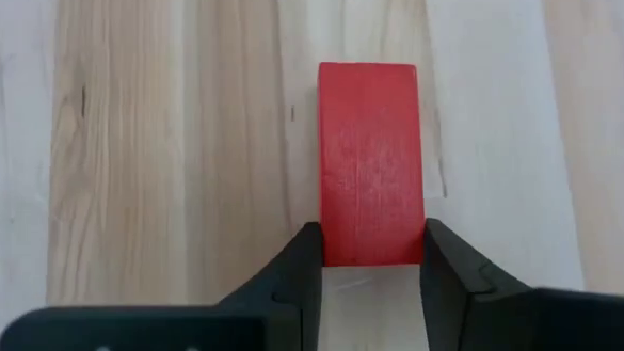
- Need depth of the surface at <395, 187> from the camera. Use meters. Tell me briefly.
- Close to 0.100 meters.
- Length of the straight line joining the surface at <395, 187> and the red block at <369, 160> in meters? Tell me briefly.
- ~0.011 meters
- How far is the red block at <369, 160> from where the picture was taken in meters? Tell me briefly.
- 0.102 meters, roughly.
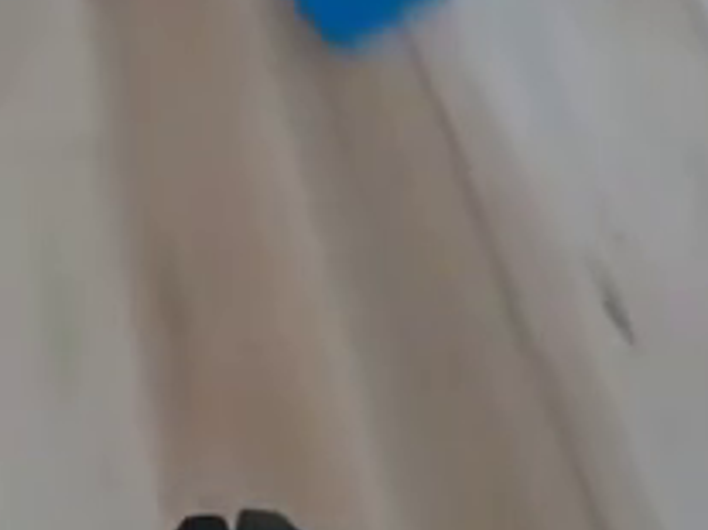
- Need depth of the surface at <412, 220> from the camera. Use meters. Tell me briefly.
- Close to 0.243 meters.
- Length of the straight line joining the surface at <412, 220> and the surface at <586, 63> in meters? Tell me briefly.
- ~0.049 meters
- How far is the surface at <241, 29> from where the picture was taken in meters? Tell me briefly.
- 0.284 meters, roughly.
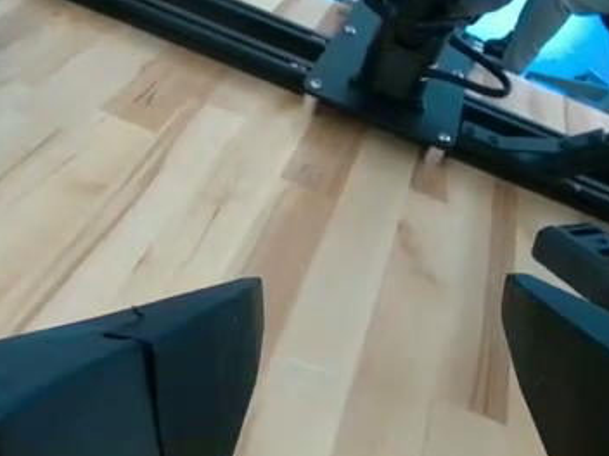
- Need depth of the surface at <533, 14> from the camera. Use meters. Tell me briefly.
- Close to 1.941 meters.
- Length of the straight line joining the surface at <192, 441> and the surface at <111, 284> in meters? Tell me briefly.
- ~0.244 meters
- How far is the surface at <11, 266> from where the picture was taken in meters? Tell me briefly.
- 0.292 meters, roughly.
